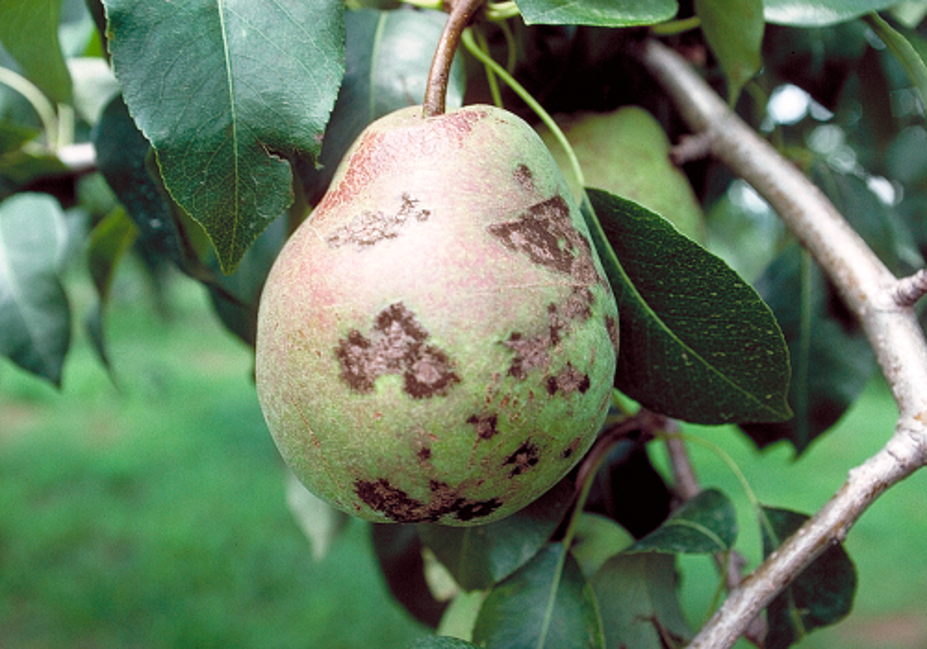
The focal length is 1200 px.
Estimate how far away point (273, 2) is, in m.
0.242
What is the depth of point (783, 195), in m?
0.299
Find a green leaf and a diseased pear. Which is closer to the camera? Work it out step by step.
Green leaf: pixel (686, 323), depth: about 25.9 cm
Diseased pear: pixel (438, 325), depth: about 21.4 cm
Depths: 21.4 < 25.9
Closer: diseased pear
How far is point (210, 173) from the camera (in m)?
0.233
